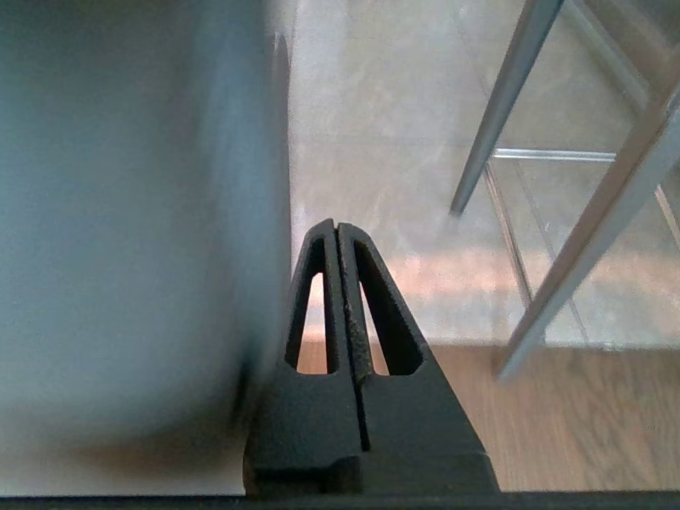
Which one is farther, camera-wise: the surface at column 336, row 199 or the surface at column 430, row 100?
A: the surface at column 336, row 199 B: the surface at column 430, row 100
B
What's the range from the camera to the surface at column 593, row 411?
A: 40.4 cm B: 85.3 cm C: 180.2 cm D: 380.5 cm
B
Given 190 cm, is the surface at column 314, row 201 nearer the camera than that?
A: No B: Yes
B
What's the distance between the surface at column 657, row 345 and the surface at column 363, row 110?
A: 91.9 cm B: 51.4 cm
A
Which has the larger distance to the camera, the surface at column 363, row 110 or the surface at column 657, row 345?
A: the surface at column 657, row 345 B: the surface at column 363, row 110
B
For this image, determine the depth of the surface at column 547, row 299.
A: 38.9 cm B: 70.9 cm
B
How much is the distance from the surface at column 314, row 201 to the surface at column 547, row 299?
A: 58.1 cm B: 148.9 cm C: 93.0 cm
A
